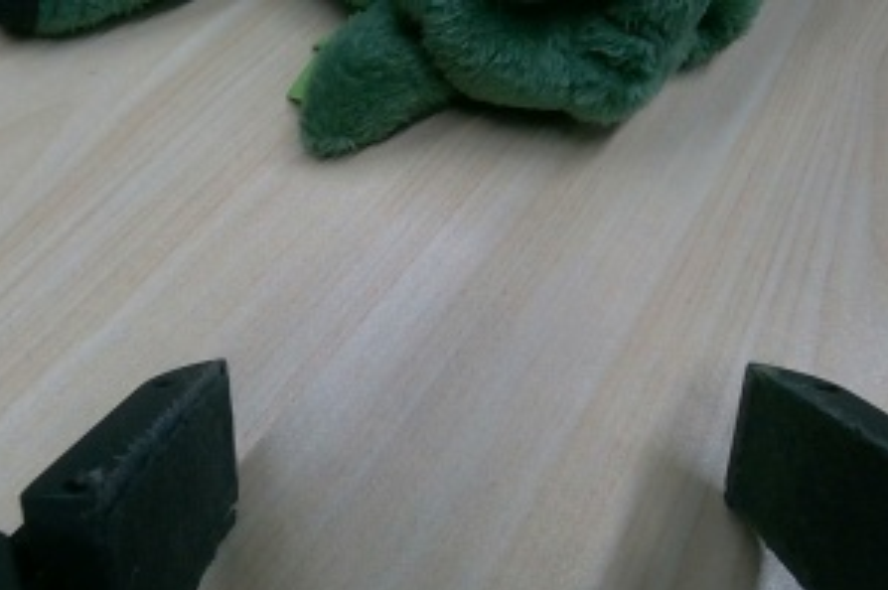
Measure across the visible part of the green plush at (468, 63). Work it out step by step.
Real size ~ 9.9 cm
Edges: (300, 83), (744, 32)
Size in the image = sqrt((744 - 300)**2 + (83 - 32)**2) = 447 px
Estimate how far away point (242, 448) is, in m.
0.107
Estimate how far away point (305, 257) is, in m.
0.125
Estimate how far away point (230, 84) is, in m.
0.148
